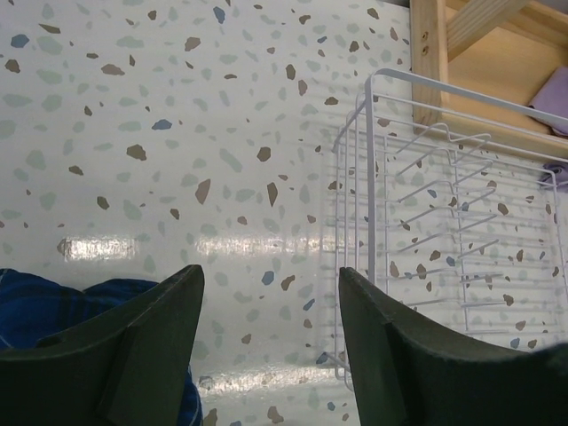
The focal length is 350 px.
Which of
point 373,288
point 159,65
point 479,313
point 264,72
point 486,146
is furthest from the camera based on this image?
point 486,146

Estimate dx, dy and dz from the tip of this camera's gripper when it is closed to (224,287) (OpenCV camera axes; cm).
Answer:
(-5.7, 4.8, 19.8)

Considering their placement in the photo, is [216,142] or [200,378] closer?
[200,378]

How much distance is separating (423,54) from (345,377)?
1.357 ft

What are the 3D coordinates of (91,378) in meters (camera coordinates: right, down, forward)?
(-0.037, 0.030, 0.063)

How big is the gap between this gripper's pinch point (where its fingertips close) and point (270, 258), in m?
0.22

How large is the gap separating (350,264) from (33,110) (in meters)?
0.35

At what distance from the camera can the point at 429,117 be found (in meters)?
0.44

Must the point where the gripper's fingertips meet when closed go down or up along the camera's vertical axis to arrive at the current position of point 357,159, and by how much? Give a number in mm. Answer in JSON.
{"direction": "up", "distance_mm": 79}

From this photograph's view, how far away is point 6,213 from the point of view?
295mm

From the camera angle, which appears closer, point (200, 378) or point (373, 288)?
point (373, 288)

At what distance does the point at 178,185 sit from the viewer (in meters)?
0.35

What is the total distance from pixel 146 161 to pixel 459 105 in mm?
427

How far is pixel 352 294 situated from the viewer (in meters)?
0.12

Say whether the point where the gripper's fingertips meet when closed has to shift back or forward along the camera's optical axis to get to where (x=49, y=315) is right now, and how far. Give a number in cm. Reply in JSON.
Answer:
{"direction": "forward", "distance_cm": 5.3}

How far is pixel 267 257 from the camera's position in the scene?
0.37m

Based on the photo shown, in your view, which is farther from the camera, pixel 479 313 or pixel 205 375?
pixel 479 313

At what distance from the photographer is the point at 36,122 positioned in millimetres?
315

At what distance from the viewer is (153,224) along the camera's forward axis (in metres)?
0.33

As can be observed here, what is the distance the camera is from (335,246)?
393 millimetres

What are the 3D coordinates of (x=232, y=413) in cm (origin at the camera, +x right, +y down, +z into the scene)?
(-5.5, 18.8, 32.7)

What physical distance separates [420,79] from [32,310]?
0.36 m

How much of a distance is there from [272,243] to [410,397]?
30.7 centimetres

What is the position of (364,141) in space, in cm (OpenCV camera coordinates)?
(9.4, -9.3, 43.3)

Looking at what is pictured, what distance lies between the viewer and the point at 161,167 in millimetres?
345

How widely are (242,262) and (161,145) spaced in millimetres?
145

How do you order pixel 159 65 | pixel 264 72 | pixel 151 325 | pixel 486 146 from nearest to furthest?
pixel 151 325
pixel 159 65
pixel 264 72
pixel 486 146
